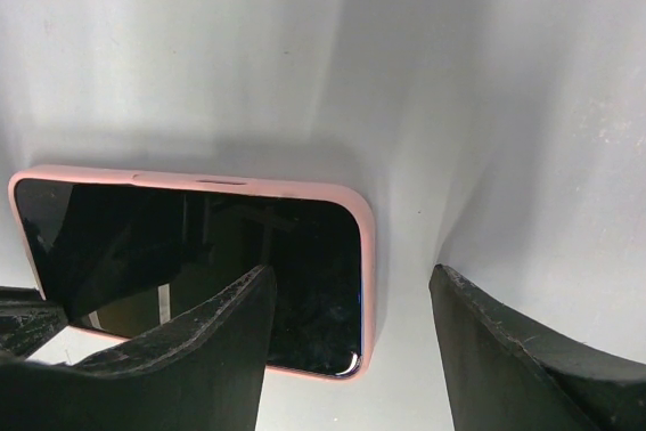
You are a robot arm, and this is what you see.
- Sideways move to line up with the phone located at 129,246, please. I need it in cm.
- left 8.9 centimetres
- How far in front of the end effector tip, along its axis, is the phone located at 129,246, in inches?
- approx. 0.9 inches
